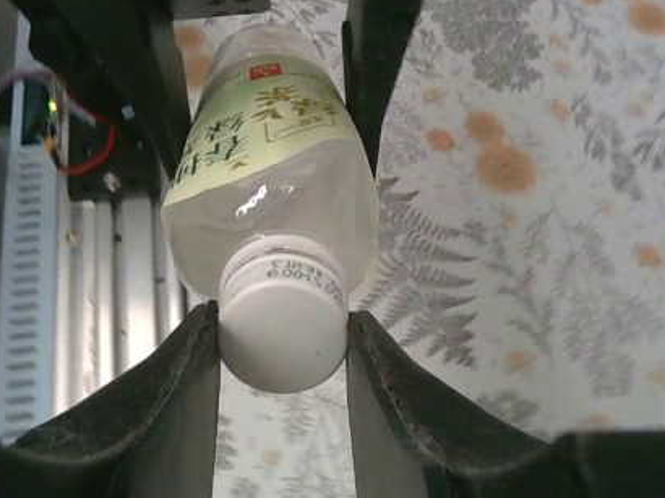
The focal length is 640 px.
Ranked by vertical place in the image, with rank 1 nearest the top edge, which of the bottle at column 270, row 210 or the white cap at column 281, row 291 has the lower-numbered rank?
the bottle
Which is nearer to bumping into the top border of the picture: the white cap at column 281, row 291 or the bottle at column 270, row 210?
the bottle
